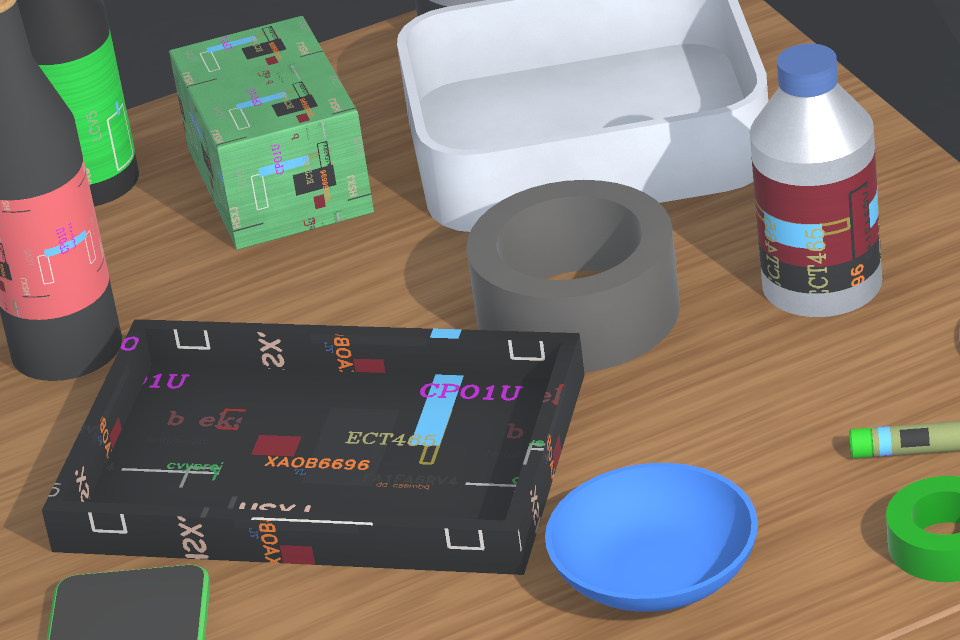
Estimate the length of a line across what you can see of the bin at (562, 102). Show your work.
Actual size ≈ 19.7 cm
Endpoints: (410, 126), (765, 72)
Apparent size = √((765 - 410)² + (126 - 72)²) = 359 px
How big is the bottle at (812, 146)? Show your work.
Actual size ≈ 14.5 cm
Endpoints: (805, 44), (824, 316)
Apparent size = √((824 - 805)² + (316 - 44)²) = 273 px
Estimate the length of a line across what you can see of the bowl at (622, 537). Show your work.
Actual size ≈ 9.9 cm
Endpoints: (545, 537), (755, 537)
Apparent size = 755 - 545 = 210 px
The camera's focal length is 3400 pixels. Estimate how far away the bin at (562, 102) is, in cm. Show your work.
Depth = focal length · actual size / apparent size = 3400 · 19.7 / 359 = 186.6 cm
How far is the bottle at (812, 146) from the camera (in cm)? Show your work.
Depth = focal length · actual size / apparent size = 3400 · 14.5 / 273 = 180.6 cm
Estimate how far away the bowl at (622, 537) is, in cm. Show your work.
Depth = focal length · actual size / apparent size = 3400 · 9.9 / 210 = 160.3 cm
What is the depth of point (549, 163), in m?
1.841
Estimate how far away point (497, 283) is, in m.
1.736
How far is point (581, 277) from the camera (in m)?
1.815
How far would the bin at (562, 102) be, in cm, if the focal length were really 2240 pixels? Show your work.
Depth = focal length · actual size / apparent size = 2240 · 19.7 / 359 = 122.9 cm
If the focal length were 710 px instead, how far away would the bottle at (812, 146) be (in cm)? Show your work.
Depth = focal length · actual size / apparent size = 710 · 14.5 / 273 = 37.7 cm
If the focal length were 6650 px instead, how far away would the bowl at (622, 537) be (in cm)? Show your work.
Depth = focal length · actual size / apparent size = 6650 · 9.9 / 210 = 313.5 cm
